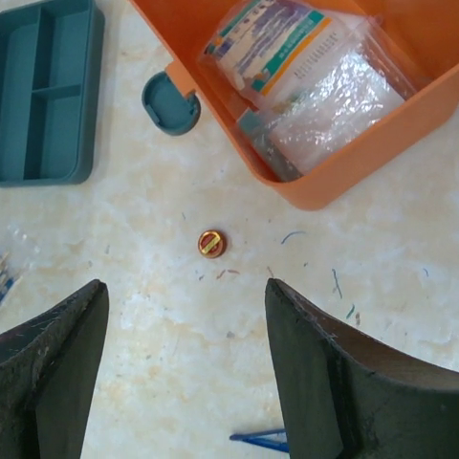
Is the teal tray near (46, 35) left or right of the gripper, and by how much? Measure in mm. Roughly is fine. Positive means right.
-172
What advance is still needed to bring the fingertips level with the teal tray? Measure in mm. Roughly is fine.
406
